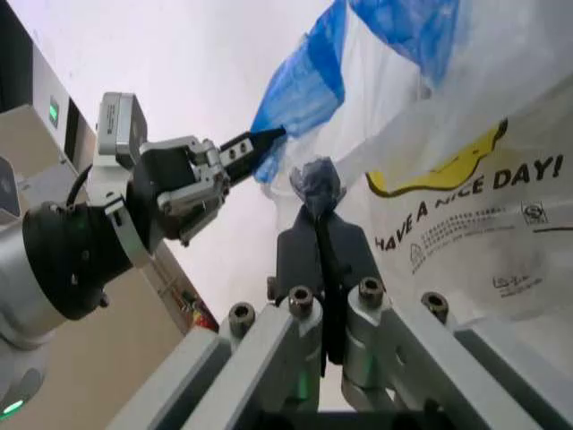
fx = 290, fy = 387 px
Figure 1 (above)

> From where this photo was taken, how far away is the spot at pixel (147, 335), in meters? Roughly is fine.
From the lens, the spot at pixel (147, 335) is about 1.90 meters away.
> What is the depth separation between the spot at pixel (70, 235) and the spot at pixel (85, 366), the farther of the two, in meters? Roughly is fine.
Taking the spot at pixel (70, 235) as the reference, the spot at pixel (85, 366) is farther away by 1.40 meters.
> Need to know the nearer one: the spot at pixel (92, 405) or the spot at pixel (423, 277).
The nearer to the camera, of the spot at pixel (92, 405) and the spot at pixel (423, 277), is the spot at pixel (423, 277).
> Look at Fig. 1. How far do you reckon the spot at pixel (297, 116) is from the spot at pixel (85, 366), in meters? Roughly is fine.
The distance separating the spot at pixel (297, 116) and the spot at pixel (85, 366) is roughly 1.86 meters.
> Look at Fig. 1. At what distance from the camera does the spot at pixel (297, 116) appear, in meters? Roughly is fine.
The image puts the spot at pixel (297, 116) at a depth of 0.26 meters.
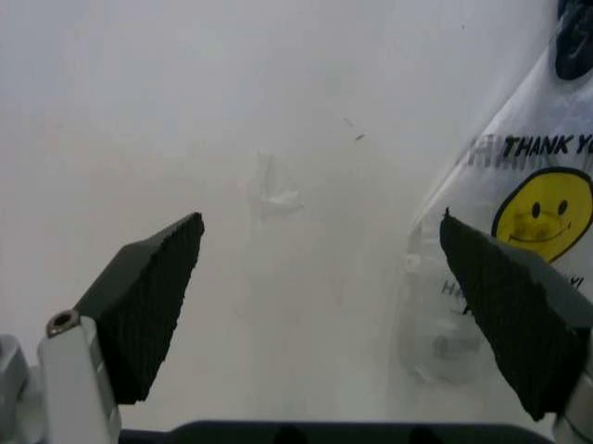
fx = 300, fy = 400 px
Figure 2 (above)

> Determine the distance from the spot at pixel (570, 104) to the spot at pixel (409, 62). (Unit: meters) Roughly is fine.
The vector from the spot at pixel (570, 104) to the spot at pixel (409, 62) has a length of 0.19 meters.
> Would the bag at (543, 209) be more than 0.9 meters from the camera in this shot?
No.
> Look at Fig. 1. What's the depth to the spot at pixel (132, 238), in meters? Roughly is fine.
The camera is separated from the spot at pixel (132, 238) by 0.21 meters.
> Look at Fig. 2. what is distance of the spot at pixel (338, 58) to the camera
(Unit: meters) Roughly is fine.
From the lens, the spot at pixel (338, 58) is about 0.35 meters away.
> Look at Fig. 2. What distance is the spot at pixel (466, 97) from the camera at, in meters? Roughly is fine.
The estimated depth of the spot at pixel (466, 97) from the camera is 0.37 meters.
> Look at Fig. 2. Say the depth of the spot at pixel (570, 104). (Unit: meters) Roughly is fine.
The image puts the spot at pixel (570, 104) at a depth of 0.35 meters.
